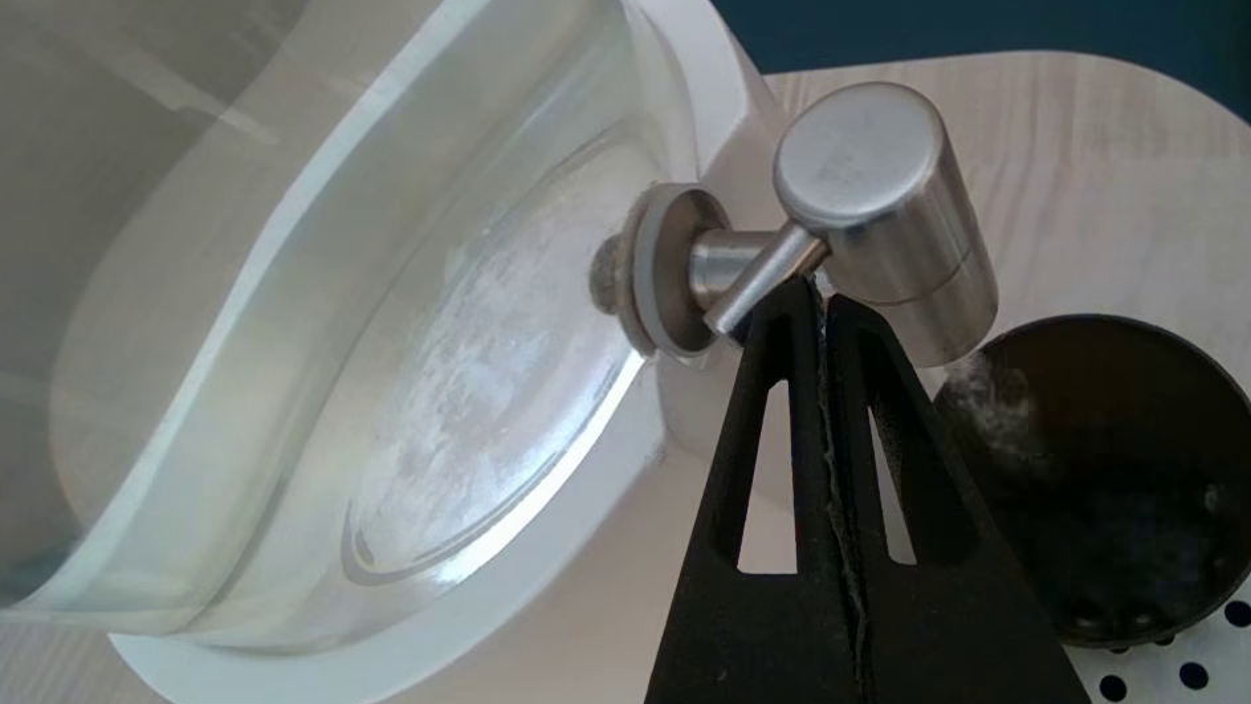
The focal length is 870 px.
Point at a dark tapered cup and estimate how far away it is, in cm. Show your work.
Location: (1142, 481)
Endpoints: (1041, 320), (1209, 614)
Apparent size = sqrt((1209 - 1041)^2 + (614 - 320)^2) = 339 px
Physical size: about 7.3 cm
Distance from the camera = focal length * physical size / apparent size = 870 * 7.3 / 339 = 18.7 cm
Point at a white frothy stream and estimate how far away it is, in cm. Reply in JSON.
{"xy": [994, 402], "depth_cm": 21.1}
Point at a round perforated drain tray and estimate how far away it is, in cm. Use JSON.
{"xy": [1223, 682], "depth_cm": 26.2}
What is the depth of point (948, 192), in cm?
11.5
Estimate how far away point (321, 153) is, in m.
0.13
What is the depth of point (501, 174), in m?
0.15
